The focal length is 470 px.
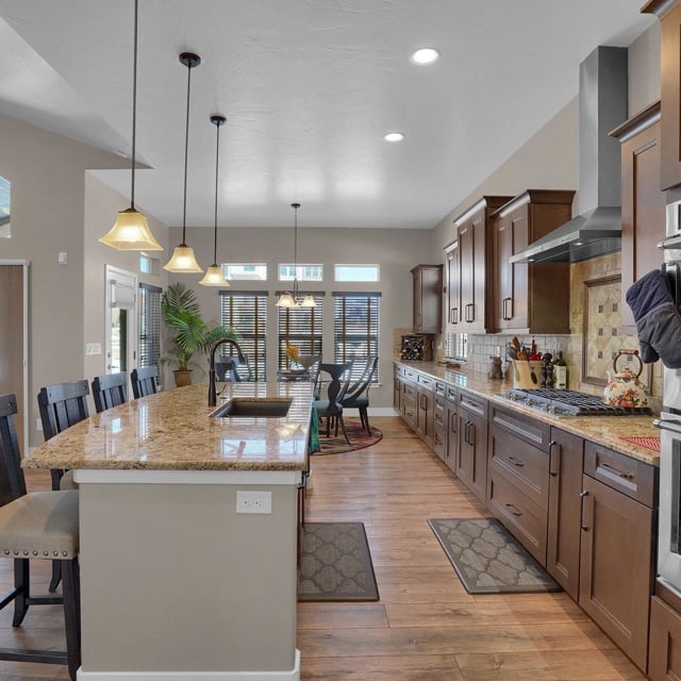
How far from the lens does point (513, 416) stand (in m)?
2.95

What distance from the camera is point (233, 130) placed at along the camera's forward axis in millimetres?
3951

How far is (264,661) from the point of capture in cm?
172

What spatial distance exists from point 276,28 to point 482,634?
3274mm

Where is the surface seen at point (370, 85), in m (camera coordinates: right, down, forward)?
(0.21, -1.75, 3.22)

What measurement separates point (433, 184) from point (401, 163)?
80 cm

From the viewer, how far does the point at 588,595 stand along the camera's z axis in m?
2.13

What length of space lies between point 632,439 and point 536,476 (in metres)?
0.78

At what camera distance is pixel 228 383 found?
13.4 feet

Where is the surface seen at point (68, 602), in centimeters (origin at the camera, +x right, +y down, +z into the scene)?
(-102, 98, 176)

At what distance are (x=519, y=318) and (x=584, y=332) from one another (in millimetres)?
475

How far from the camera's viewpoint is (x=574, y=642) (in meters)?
2.10

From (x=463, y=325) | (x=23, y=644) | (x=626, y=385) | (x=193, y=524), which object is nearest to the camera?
(x=193, y=524)

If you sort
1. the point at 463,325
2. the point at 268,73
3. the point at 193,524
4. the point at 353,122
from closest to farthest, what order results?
1. the point at 193,524
2. the point at 268,73
3. the point at 353,122
4. the point at 463,325

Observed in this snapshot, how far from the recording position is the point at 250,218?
274 inches

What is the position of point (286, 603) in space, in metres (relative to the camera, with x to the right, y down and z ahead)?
(-0.20, 0.97, 1.73)

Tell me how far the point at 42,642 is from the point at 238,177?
4.38 metres

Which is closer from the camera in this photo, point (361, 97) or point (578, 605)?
point (578, 605)

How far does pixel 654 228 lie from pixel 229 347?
6542 millimetres

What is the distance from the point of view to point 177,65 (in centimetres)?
297

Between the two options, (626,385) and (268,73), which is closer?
(626,385)

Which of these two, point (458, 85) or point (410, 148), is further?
point (410, 148)

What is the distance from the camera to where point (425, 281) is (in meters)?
6.86
